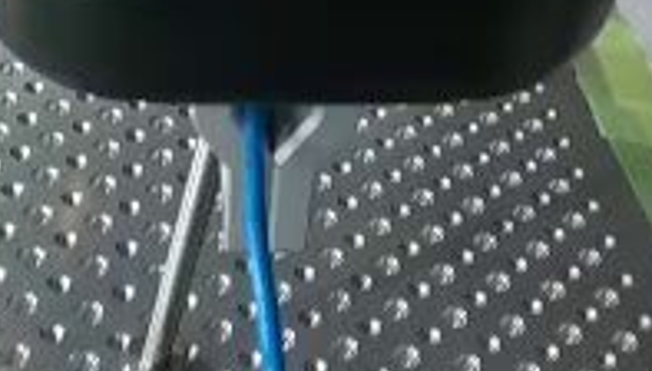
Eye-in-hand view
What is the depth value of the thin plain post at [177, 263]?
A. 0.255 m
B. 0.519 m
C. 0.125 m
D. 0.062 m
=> A.
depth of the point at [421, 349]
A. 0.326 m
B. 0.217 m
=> A.
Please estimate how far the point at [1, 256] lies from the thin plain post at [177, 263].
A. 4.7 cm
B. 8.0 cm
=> B.
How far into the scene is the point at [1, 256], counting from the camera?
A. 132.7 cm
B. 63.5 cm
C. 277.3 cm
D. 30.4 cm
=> D.
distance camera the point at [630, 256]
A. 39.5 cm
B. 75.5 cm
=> A.
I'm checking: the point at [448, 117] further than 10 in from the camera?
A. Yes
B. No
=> A.
